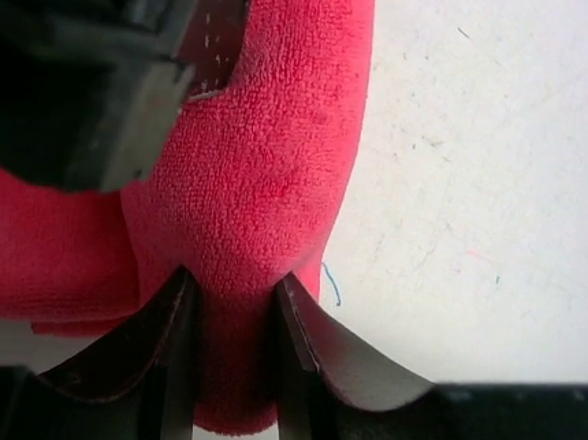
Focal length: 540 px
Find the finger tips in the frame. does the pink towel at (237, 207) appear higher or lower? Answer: The pink towel at (237, 207) is higher in the frame.
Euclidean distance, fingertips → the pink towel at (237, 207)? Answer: Close to 33 millimeters.
